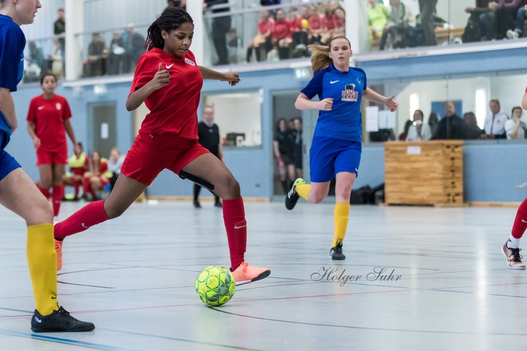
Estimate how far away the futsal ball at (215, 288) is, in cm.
537.5
